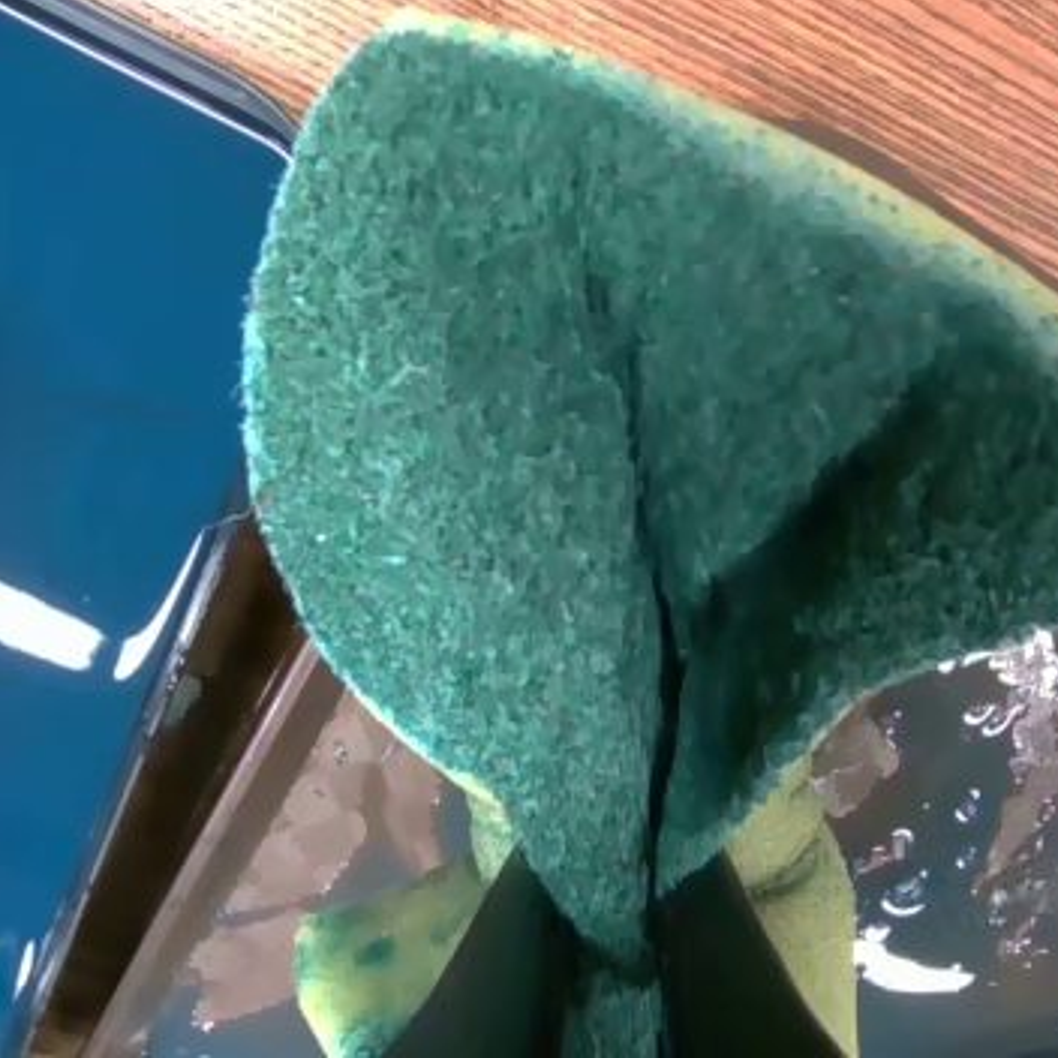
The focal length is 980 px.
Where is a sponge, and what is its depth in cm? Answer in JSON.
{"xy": [653, 461], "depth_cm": 8.7}
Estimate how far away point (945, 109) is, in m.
0.185
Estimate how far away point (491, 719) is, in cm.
8.3
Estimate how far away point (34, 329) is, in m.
0.177
